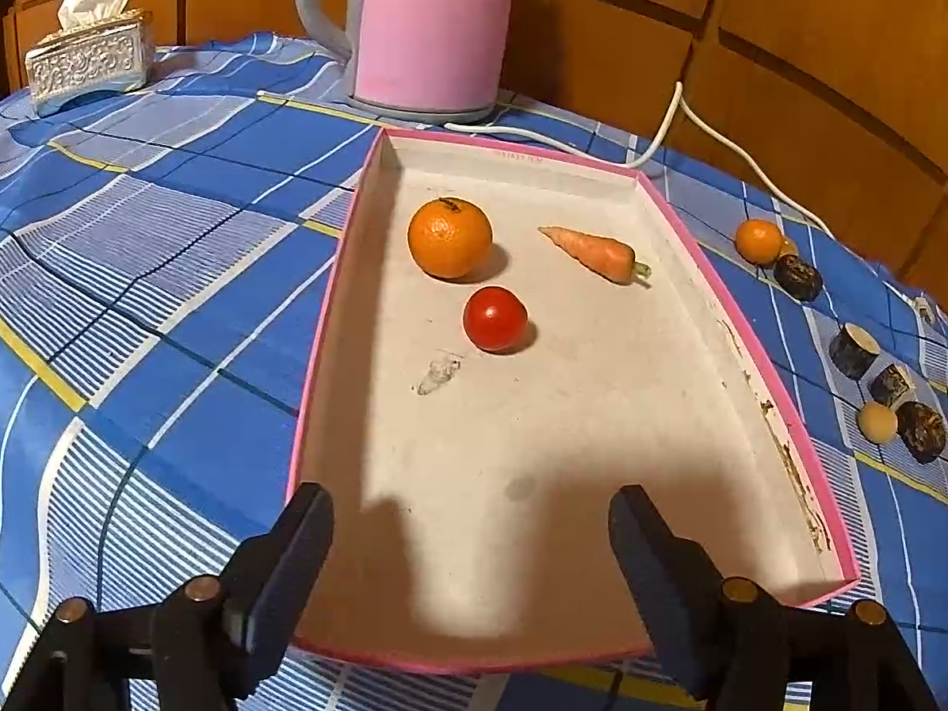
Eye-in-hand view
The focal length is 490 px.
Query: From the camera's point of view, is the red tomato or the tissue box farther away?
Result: The tissue box.
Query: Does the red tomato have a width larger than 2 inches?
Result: No.
